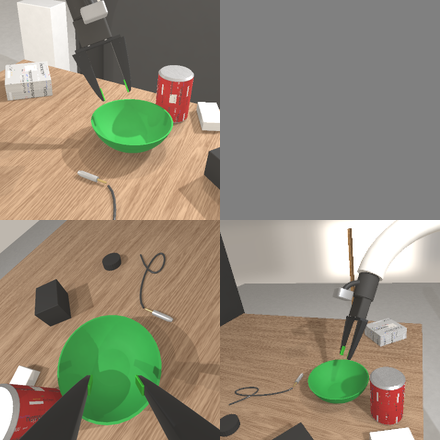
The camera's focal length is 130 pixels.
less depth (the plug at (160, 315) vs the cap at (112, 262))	the plug
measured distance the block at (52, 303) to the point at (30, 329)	122 millimetres
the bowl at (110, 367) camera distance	235 millimetres
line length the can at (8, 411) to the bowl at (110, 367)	150 millimetres
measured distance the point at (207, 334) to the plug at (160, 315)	81 millimetres
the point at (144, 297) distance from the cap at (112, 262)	144 millimetres
